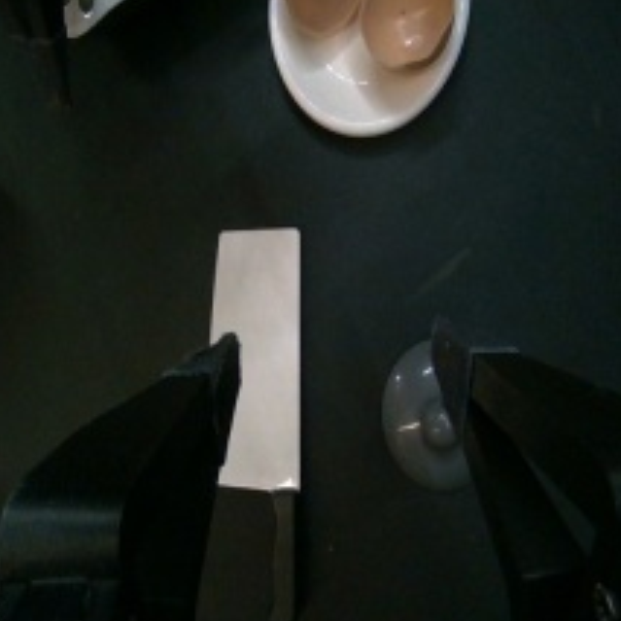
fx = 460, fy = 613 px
- Quick one: depth of the white plate at (301, 62) (cm)? Round it. Tell me briefly.
- Maybe 23 cm.
- checking depth order, the spot at pixel (42, 120) or the spot at pixel (500, 575) nearer the camera? Tell me briefly.
- The spot at pixel (500, 575) is nearer.
- The spot at pixel (360, 561) — depth (cm)? Round it. Tell me briefly.
- About 24 cm from the camera.
- Find the distance between the white plate at (301, 62) and the white-bladed knife at (260, 360). [cm] Round it. Tell me briefly.
- Approximately 12 cm.
- Estimate the extra distance from the camera to the spot at pixel (68, 400) compared with the spot at pixel (497, 42). [cm] Round it. Tell me briefly.
- 5 cm behind.
